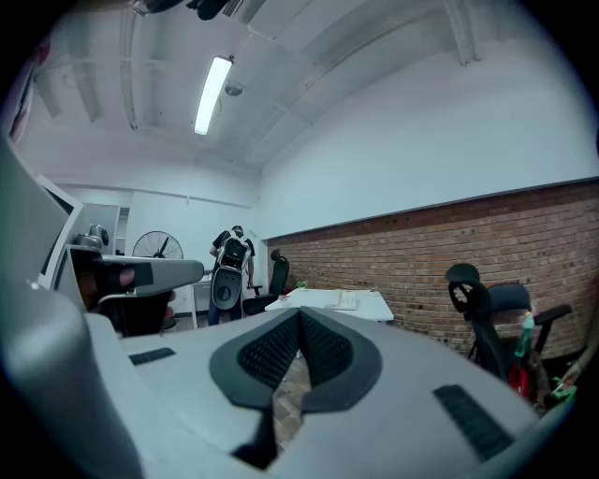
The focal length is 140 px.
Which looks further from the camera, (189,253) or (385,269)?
(189,253)

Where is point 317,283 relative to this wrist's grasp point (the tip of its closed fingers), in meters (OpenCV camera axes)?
(0.255, 0.540, 1.679)

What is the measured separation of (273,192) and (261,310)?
197.5 centimetres

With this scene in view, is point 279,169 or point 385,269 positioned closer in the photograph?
point 385,269

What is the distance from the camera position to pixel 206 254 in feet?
7.422

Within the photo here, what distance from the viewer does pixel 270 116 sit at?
1763mm

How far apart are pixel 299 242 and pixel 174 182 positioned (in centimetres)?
250.0

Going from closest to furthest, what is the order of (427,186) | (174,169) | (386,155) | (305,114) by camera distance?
(427,186), (386,155), (305,114), (174,169)

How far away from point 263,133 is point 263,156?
60.8 centimetres

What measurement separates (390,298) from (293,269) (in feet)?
4.675

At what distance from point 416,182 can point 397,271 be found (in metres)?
0.760

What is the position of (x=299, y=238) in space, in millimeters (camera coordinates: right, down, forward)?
(19, -6, 2115)

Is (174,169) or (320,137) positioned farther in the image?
(174,169)

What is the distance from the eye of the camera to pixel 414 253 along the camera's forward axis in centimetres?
98.8

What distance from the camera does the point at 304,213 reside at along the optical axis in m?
1.863

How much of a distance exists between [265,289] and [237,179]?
7.843 feet

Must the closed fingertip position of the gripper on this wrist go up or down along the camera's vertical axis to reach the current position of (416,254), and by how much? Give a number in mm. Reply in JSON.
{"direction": "down", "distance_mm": 76}

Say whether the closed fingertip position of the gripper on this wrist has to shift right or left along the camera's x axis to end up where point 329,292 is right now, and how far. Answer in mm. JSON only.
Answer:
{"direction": "right", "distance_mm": 289}

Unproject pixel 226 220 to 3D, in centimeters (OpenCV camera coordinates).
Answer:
(-139.1, -35.3, 256.3)

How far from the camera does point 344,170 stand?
1400 millimetres

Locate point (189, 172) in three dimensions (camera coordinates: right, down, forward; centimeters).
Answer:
(-205.1, -124.1, 213.1)

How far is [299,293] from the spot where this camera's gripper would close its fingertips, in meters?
1.226

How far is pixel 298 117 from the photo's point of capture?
5.396ft

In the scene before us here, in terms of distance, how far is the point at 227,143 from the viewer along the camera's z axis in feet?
7.392

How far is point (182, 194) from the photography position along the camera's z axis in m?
2.067

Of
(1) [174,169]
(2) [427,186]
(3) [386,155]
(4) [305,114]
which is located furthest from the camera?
(1) [174,169]

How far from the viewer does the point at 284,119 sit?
69.43 inches
